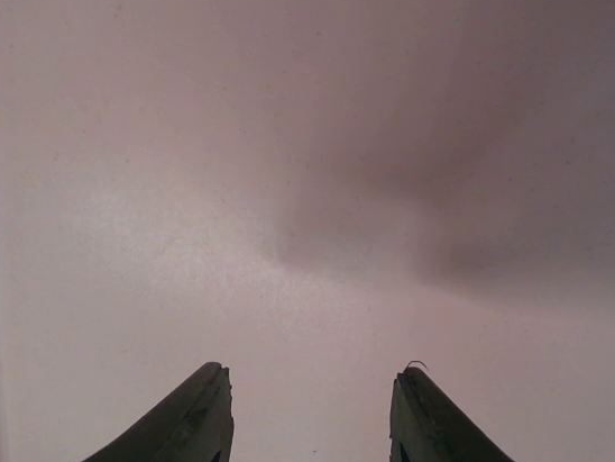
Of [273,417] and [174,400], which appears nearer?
[174,400]

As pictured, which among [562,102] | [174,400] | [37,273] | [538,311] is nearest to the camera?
[174,400]

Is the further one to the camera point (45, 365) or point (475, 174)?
point (45, 365)

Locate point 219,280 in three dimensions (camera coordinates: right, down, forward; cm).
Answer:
(-2.5, 1.4, 12.4)

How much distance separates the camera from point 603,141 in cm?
9.3

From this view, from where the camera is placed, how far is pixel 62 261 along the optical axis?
130 mm

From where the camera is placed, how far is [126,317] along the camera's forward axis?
0.444ft

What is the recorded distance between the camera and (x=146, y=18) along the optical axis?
98 mm

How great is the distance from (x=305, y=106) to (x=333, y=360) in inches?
2.87

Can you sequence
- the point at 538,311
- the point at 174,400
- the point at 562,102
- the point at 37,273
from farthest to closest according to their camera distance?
the point at 37,273, the point at 538,311, the point at 562,102, the point at 174,400

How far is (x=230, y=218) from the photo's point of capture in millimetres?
116

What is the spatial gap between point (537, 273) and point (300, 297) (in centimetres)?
6.1

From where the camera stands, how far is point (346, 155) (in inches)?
4.08

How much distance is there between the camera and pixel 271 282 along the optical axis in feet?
0.399

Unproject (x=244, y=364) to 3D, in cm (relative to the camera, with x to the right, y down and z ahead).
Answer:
(-2.0, 4.1, 13.6)

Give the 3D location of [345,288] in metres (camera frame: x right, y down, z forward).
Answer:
(0.010, 0.015, 0.119)

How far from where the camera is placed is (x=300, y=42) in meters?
0.095

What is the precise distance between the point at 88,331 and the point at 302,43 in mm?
110

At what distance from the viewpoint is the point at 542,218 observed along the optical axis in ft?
0.335

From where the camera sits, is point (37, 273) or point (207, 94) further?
point (37, 273)

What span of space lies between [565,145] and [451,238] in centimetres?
3.2

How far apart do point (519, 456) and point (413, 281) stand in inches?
2.77
